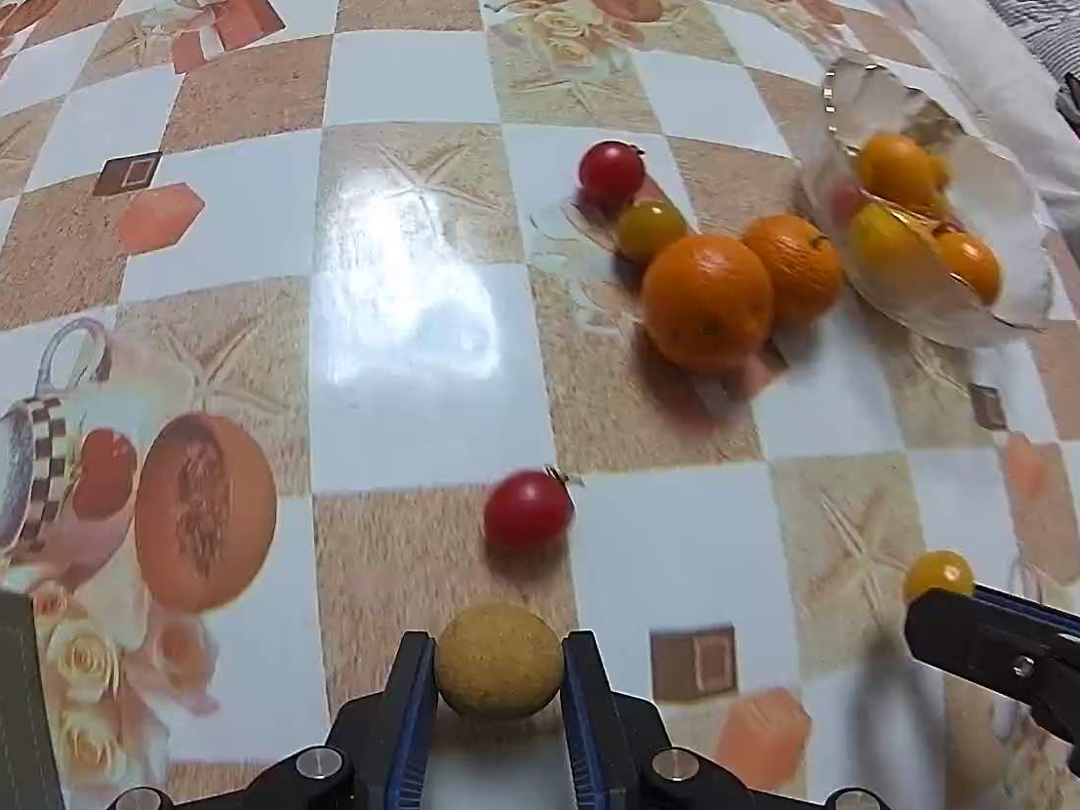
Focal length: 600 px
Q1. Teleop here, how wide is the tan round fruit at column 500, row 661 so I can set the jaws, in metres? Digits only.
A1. 0.024

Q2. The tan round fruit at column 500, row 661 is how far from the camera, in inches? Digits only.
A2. 4.2

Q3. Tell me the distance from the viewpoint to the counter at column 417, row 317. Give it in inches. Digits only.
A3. 6.4

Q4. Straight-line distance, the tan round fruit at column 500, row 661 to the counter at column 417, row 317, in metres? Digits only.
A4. 0.100

